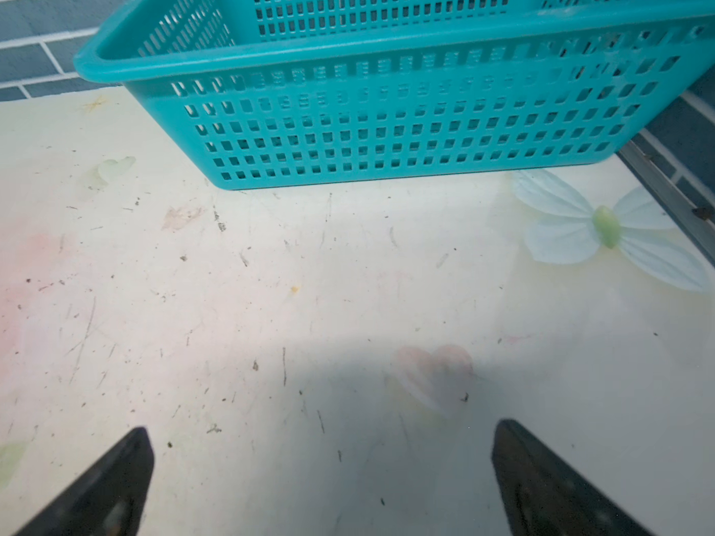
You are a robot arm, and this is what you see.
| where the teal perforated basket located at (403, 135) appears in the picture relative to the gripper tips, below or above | above |
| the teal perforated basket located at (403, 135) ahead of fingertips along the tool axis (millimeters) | 150 |
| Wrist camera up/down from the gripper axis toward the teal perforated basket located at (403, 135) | up |
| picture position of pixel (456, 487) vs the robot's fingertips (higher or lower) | lower |
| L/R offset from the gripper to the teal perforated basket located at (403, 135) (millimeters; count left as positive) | -52 |
